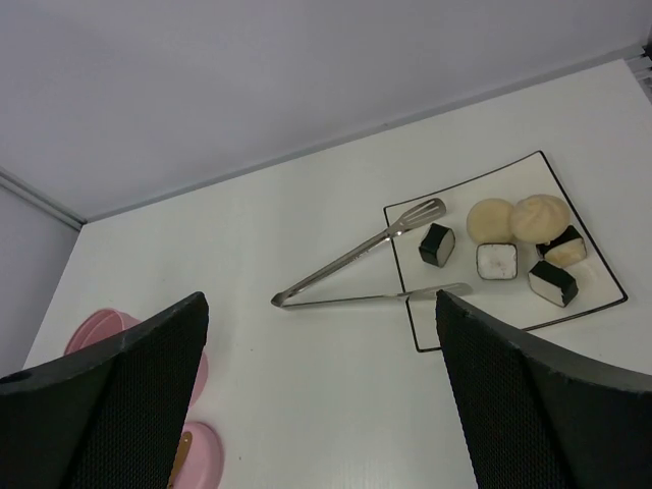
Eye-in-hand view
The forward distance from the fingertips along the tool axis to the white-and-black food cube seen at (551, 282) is 14.8 cm.
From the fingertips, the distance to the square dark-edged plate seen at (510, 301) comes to 36.9 cm.
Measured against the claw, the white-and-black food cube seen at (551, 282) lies right.
